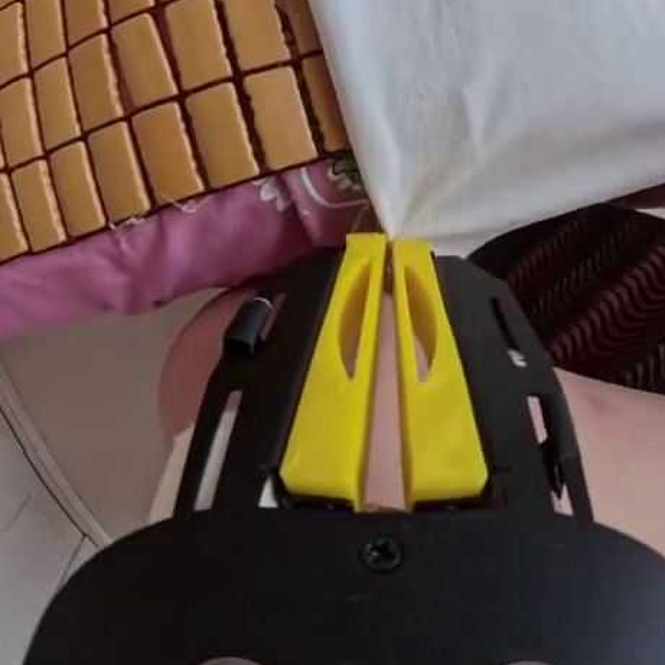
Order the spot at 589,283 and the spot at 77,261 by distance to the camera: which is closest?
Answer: The spot at 77,261
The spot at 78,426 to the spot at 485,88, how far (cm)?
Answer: ~124.6 cm
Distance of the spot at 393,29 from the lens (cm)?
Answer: ~15.3 cm
